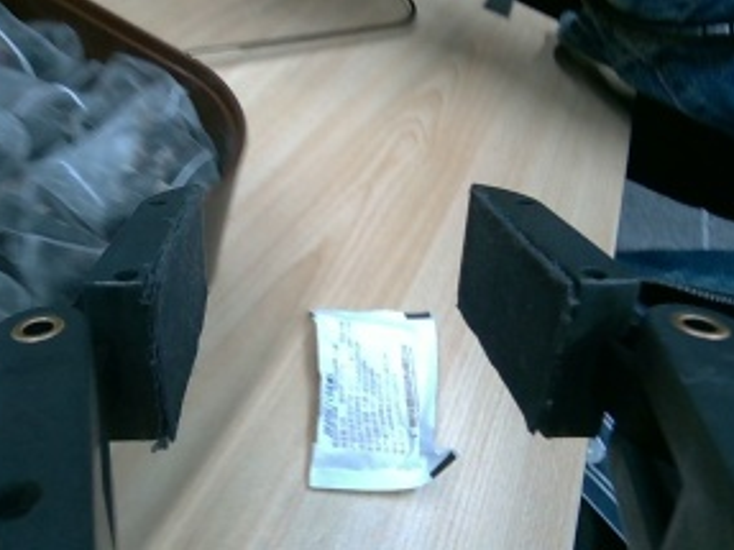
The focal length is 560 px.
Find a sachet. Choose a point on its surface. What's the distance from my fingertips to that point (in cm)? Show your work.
Where the fingertips would meet: at (348, 253), depth ≈ 11.2 cm
Sachet: at (374, 400), depth ≈ 19.2 cm
Forward = object depth - fingertip depth = 19.2 - 11.2 = 8.0 cm
Right of the fingertips ≈ 1.6 cm
Down from the fingertips ≈ 5.2 cm
Distance = √(forward² + right² + down²) = √(8.0² + 1.6² + 5.2²) = 9.7 cm
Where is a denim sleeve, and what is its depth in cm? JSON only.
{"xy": [727, 39], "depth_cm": 30.1}
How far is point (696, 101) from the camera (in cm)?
32.2
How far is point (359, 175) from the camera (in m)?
0.267
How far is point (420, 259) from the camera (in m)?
0.241
